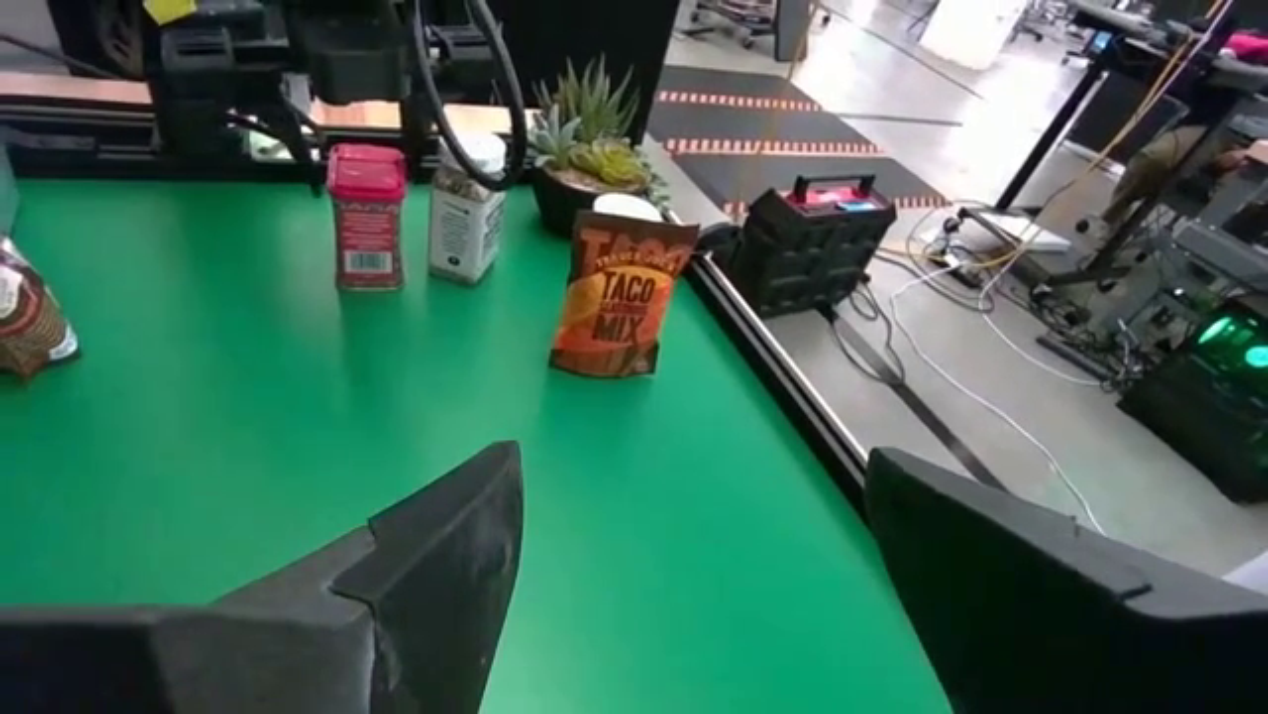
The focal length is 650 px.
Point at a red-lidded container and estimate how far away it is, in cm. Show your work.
Pixel: (367, 167)
Endpoints: (366, 145), (366, 288)
Size in pixels = 288 - 145 = 143 px
True size ~ 9.9 cm
Depth = focal length * true size / size in pixels = 650 * 9.9 / 143 = 45.0 cm
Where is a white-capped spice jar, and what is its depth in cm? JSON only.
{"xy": [464, 237], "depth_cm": 47.1}
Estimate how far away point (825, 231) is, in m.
2.042
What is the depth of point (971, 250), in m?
3.066
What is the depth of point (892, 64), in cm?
518.1
